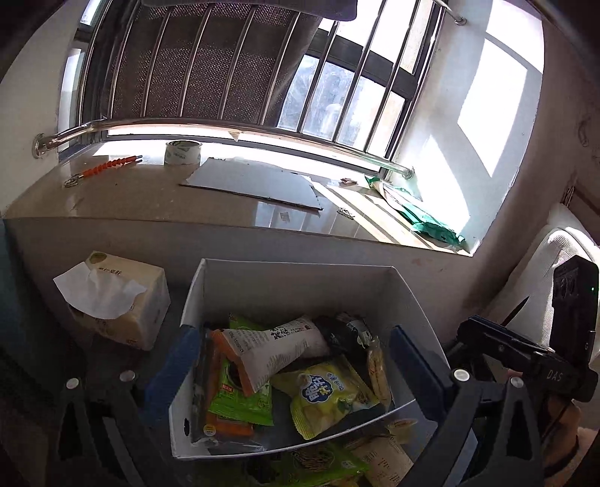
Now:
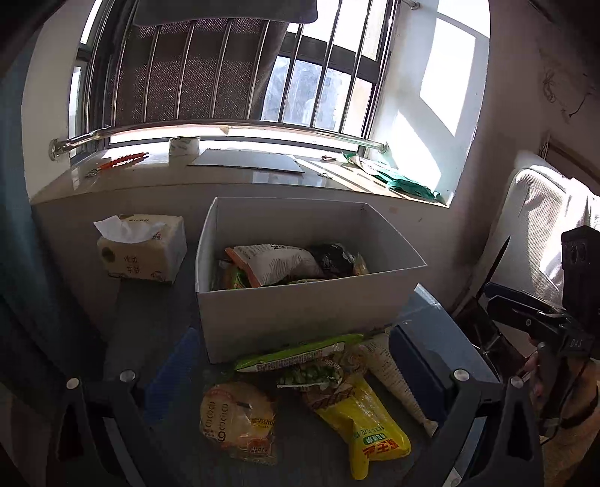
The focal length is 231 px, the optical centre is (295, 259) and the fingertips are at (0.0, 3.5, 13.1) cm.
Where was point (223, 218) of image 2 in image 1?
[213, 283]
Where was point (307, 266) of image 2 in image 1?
[312, 350]
